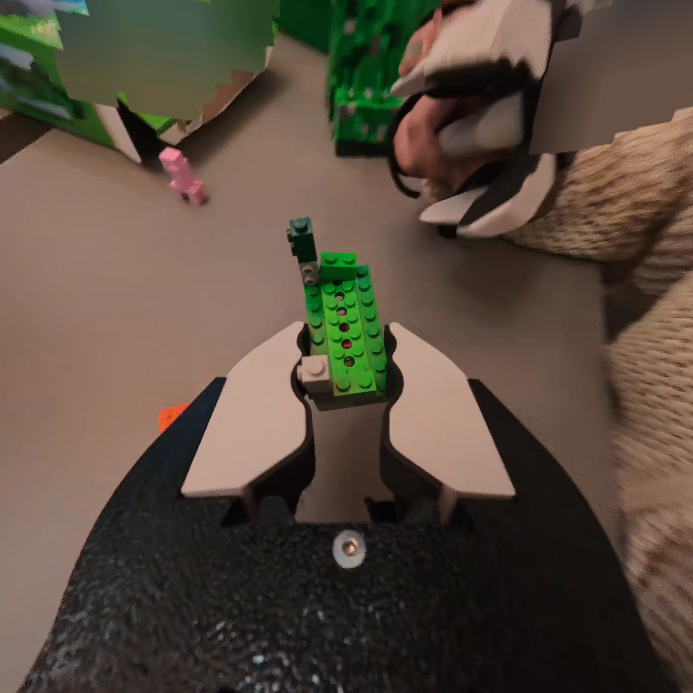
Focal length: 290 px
(1) distance camera the green lego assembly near (343, 330)
(in cm) No need to be exact. Use a full sentence.
Solution: The green lego assembly near (343, 330) has a depth from the camera of 13 cm.
(2) What is the depth value of point (9, 524), in cm? No need to be exact. Use a full sentence.
Solution: The camera is separated from point (9, 524) by 16 cm.
(3) Do you think point (650, 592) or point (236, 242) is closer to the camera? Use a full sentence.
Solution: In this photo, of point (650, 592) and point (236, 242), the one closer to the camera is point (650, 592).
(4) Report the depth value at point (318, 353). (in cm) No need to be exact. Use a full sentence.
Solution: Relative to the camera, point (318, 353) sits at a depth of 12 cm.
(5) how far away is point (422, 262) from the camera in this shot
(in cm) No need to be exact. Use a full sentence.
Solution: Relative to the camera, point (422, 262) sits at a depth of 27 cm.
(6) What's the range from the camera to point (348, 370), in cm? No need to be exact. Use a full sentence.
Solution: The distance between the lens and point (348, 370) is 12 cm.
(7) Tell me the distance from the camera to point (212, 151). (in cm) No need to be exact. Use a full sentence.
Solution: The image puts point (212, 151) at a depth of 30 cm.
(8) distance from point (236, 242) to the green lego assembly near (343, 330), in cm? No need to be exact. Use a full sentence.
Solution: Measured point to point, point (236, 242) and the green lego assembly near (343, 330) are 18 cm apart.
